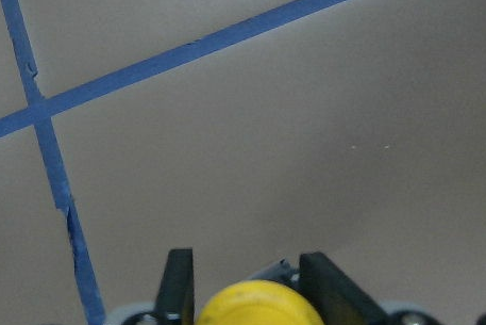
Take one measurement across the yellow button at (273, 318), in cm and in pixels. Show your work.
True size ≈ 3.2 cm
Edges: (198, 318), (319, 318)
Size in the image = 319 − 198 = 121 px
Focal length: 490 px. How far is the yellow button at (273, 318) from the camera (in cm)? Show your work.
Distance from the camera = focal length × true size / size in the image = 490 × 3.2 / 121 = 13.0 cm
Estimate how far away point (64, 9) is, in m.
0.27
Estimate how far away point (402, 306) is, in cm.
21.6
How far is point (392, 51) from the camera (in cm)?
23.7
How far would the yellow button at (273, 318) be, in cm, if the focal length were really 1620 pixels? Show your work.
Distance from the camera = focal length × true size / size in the image = 1620 × 3.2 / 121 = 42.8 cm
